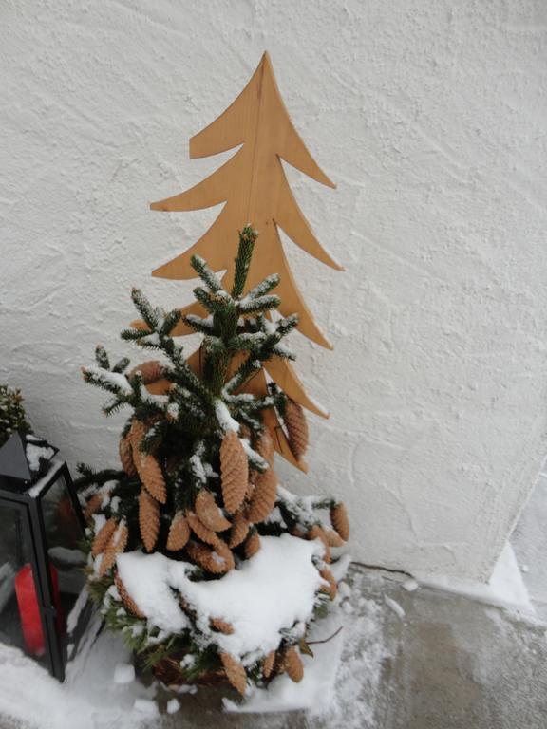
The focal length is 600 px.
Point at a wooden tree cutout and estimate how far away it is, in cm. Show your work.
Location: (254, 207)
Opposite edges: (262, 56), (279, 452)
Size in pixels = sqrt((279 - 262)^2 + (452 - 56)^2) = 396 px
Physical size ≈ 55.0 cm
Depth = focal length * physical size / size in pixels = 600 * 55.0 / 396 = 83.3 cm
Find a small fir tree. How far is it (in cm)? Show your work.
Location: (203, 480)
Opposite edges: (196, 678), (249, 226)
Size in pixels = sqrt((249 - 196)^2 + (678 - 226)^2) = 455 px
Physical size ≈ 66.5 cm
Depth = focal length * physical size / size in pixels = 600 * 66.5 / 455 = 87.7 cm
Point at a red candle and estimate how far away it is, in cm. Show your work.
Location: (34, 608)
Opposite edges: (29, 565), (36, 655)
Size in pixels = sqrt((36 - 29)^2 + (655 - 565)^2) = 90 px
Physical size ≈ 14.6 cm
Depth = focal length * physical size / size in pixels = 600 * 14.6 / 90 = 97.3 cm
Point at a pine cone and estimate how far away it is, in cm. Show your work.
Location: (233, 472)
Opposite edges: (232, 430), (233, 513)
Size in pixels = sqrt((233 - 232)^2 + (513 - 430)^2) = 83 px
Physical size ≈ 10.6 cm
Depth = focal length * physical size / size in pixels = 600 * 10.6 / 83 = 76.6 cm
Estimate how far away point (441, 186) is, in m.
0.953
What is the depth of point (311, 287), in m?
1.053
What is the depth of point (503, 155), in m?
0.923
